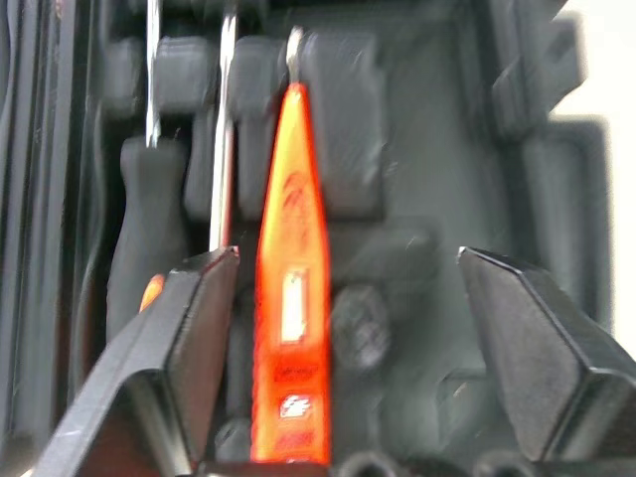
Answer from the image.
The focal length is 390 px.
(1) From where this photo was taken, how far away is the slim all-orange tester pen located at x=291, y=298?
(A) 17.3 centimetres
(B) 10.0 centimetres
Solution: B
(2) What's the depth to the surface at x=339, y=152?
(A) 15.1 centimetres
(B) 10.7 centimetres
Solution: B
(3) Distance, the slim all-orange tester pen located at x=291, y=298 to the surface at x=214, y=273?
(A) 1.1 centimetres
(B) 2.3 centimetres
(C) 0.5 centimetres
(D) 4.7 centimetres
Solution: B
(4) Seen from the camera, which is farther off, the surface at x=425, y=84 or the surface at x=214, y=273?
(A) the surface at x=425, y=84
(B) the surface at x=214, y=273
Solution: A
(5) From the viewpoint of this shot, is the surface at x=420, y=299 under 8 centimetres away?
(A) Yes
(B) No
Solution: B
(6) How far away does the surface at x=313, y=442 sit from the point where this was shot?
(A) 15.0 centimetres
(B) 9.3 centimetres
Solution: B
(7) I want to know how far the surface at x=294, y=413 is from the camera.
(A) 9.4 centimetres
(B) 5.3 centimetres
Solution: A
